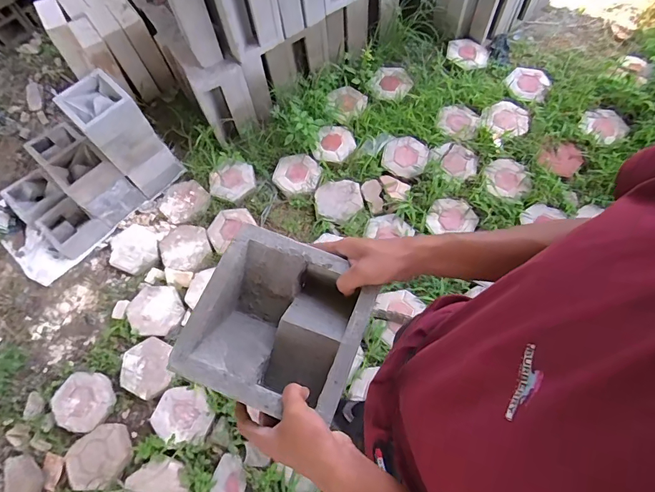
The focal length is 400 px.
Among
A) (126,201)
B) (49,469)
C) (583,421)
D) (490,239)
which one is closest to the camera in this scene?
(583,421)

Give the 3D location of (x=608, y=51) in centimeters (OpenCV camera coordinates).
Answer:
(149.4, -103.4, 213.7)

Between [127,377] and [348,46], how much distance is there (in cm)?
163.6

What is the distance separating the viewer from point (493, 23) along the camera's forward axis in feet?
7.03

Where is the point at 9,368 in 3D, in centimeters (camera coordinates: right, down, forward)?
(-119.5, 46.1, 151.4)

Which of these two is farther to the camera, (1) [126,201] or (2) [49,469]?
(1) [126,201]

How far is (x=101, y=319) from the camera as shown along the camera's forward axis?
1.62 meters

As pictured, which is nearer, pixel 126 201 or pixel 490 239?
pixel 490 239

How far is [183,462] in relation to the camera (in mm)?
1362

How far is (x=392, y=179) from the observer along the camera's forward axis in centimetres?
177.9

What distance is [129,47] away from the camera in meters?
1.76

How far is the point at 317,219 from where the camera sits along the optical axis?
171.9cm

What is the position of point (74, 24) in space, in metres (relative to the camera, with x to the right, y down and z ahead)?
(-1.051, -0.920, 1.674)

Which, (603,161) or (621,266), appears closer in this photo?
(621,266)

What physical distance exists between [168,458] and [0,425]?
2.206 ft

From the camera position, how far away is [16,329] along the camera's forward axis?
1.61 meters

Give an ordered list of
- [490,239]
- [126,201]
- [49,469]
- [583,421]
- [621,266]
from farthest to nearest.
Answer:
[126,201] > [49,469] > [490,239] > [621,266] > [583,421]

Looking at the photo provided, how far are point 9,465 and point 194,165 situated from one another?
1.30m

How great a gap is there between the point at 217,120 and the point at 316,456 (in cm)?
155.9

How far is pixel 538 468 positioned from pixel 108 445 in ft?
5.08

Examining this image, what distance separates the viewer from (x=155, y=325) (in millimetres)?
1556

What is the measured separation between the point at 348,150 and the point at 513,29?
1286 mm

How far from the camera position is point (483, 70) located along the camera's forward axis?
2.03 m
